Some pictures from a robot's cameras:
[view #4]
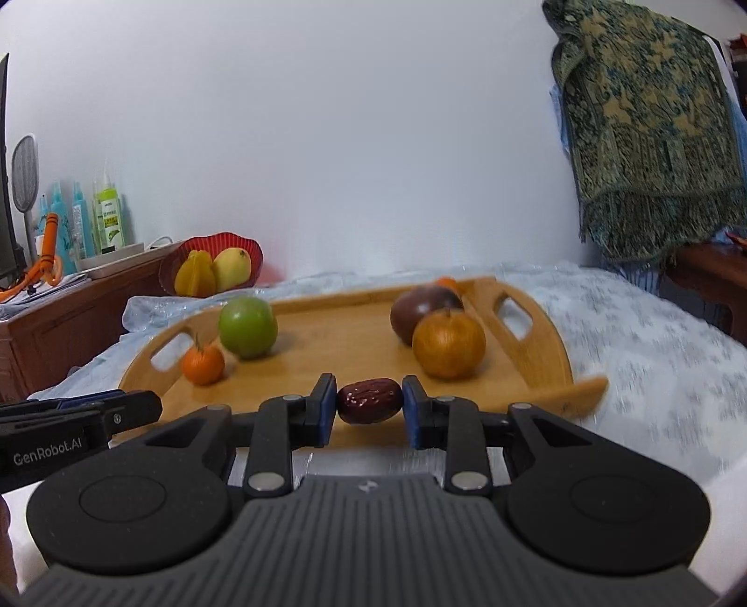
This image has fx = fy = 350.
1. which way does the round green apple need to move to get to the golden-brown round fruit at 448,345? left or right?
Right.
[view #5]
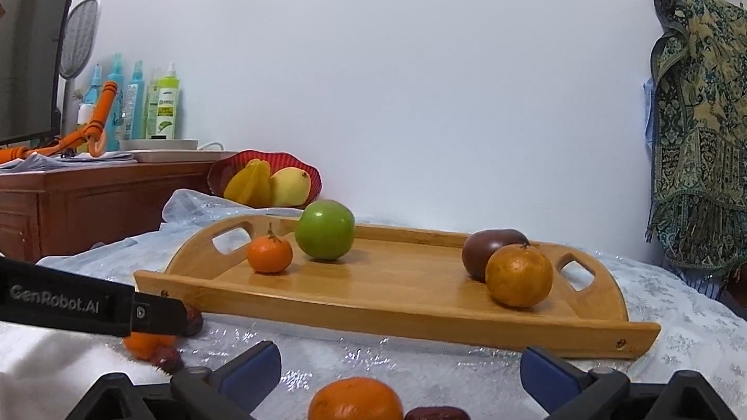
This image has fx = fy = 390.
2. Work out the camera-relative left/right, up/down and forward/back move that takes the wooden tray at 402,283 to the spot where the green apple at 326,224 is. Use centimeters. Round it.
Left: 7 centimetres, then up: 5 centimetres, then forward: 2 centimetres.
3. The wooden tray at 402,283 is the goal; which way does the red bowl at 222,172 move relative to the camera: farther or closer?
Closer.
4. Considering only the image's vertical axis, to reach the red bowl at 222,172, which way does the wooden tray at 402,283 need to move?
Up.
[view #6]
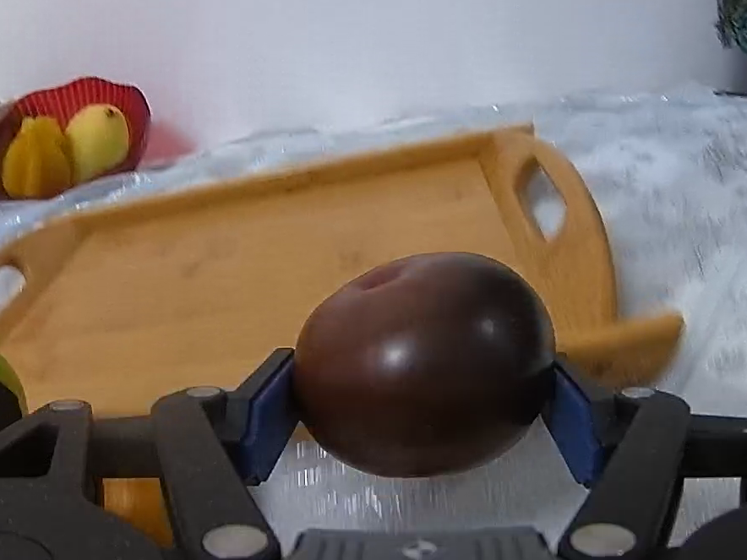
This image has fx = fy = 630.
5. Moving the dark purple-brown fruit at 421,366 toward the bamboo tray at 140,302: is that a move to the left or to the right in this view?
Left.
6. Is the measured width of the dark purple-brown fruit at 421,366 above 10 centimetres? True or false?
False.
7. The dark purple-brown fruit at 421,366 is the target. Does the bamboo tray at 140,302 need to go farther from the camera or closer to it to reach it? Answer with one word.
Closer.
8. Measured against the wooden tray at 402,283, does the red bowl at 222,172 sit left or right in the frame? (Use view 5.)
Left.
